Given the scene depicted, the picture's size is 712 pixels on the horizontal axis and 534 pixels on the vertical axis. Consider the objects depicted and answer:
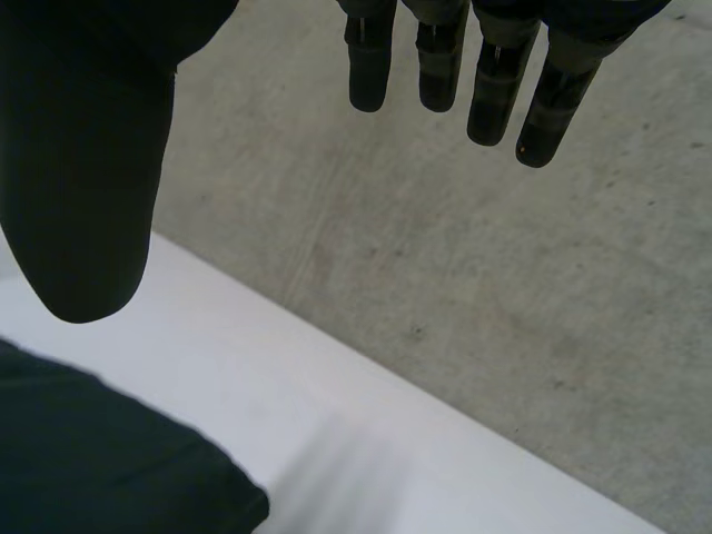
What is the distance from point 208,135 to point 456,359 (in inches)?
20.99

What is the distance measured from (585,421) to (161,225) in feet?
2.425

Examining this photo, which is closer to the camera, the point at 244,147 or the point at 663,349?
the point at 663,349

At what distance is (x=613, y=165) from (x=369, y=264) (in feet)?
1.127

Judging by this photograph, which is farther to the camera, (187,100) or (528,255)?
(187,100)

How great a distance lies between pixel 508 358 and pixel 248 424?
37.1 cm

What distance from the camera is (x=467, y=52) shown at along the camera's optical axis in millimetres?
576

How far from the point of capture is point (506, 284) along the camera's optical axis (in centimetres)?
59.9

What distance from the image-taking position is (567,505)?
1.749 feet

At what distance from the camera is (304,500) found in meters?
0.363

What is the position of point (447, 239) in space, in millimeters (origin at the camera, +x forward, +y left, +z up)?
(618, -135, 33)

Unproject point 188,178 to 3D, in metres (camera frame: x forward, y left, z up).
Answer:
(0.750, 0.280, 0.145)

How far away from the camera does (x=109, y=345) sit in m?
0.451

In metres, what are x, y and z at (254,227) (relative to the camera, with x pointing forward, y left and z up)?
(0.719, 0.160, 0.059)

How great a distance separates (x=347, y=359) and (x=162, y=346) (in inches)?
10.26

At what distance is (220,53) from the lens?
69.9 cm

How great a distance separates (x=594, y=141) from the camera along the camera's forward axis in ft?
1.775

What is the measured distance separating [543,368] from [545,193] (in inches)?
9.35

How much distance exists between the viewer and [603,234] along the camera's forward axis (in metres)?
0.550

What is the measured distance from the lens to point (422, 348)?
65.0cm

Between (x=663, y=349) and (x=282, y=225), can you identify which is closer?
(x=663, y=349)
